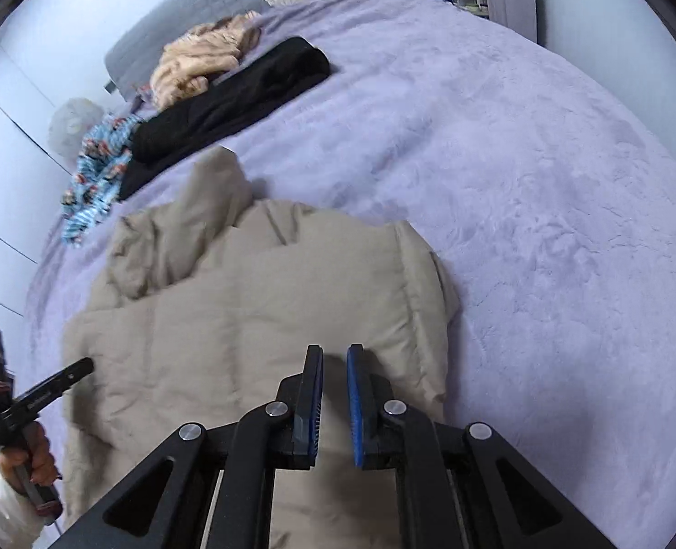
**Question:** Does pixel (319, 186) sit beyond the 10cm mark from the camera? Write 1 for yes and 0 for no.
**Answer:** 1

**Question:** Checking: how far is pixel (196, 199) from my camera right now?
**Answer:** 21.8cm.

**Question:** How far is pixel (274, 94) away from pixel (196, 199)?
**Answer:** 28.3cm.

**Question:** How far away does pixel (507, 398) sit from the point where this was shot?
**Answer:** 12.8cm.

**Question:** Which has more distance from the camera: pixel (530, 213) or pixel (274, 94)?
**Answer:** Pixel (274, 94).

